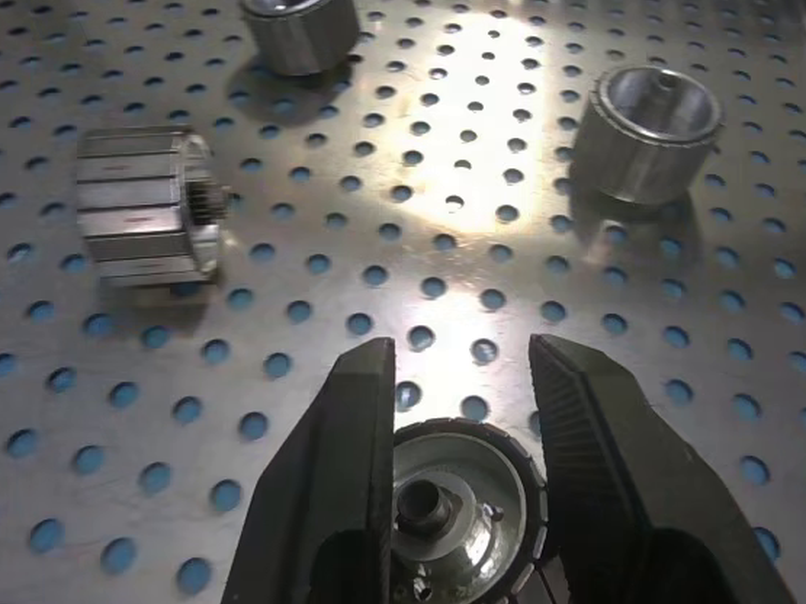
In the real world, how wide is the metal roller at pixel (652, 121)? Measure in centimeters.
3.5 centimetres.

